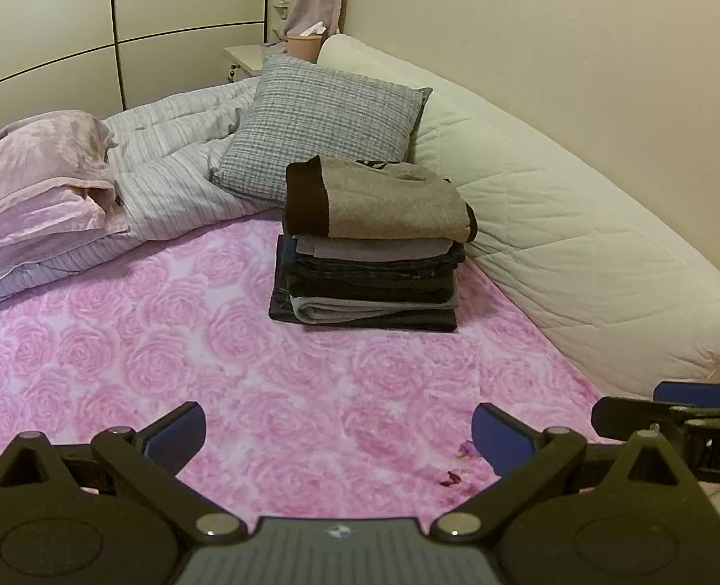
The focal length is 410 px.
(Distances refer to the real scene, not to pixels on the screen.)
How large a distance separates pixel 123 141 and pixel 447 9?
38.11 inches

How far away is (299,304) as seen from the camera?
67.0 centimetres

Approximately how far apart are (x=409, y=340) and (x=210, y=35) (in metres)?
1.98

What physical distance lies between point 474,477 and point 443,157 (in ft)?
2.17

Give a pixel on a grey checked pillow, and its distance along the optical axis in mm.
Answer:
[324,127], 831 mm

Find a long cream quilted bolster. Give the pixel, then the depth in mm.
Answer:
(572, 243), 655 mm

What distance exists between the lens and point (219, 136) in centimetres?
100.4

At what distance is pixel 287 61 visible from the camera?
0.88m

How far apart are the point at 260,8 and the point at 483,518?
2394mm

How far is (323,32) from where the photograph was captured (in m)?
1.39

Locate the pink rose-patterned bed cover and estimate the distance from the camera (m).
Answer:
(185, 375), 0.605 m

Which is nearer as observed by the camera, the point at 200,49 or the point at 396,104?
the point at 396,104

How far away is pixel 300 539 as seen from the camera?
0.184 feet

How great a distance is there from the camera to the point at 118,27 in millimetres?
1465

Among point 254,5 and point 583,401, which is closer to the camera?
point 583,401

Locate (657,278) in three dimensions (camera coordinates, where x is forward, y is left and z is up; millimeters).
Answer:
(547, -486, 28)

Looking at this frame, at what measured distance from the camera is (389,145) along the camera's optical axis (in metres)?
0.88

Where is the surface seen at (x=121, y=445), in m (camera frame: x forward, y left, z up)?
(0.079, 0.055, -0.035)

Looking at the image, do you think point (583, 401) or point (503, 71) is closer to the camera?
point (583, 401)

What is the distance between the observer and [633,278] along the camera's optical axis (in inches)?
22.64

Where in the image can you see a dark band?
[306,198]
